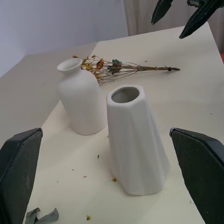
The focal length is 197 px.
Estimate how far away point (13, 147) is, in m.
0.07
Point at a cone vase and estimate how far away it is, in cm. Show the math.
Location: (134, 144)
Edges: (109, 149), (158, 132)
Span in the image = sqrt((158 - 109)^2 + (149 - 132)^2) = 52 px
Actual span: about 6.3 cm
Distance = focal length * actual span / span in the image = 197 * 6.3 / 52 = 23.9 cm
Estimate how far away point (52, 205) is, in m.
0.30
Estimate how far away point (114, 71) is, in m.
0.56
